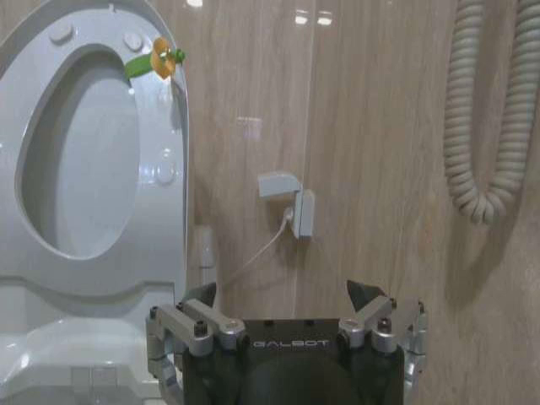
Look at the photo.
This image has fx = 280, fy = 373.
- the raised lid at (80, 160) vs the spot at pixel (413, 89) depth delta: 7.9 inches.
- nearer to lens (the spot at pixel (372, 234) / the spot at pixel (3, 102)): The spot at pixel (372, 234).
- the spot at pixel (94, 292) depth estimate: 18.9 inches.
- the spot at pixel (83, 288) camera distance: 18.8 inches.
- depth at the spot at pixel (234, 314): 33.1 inches.
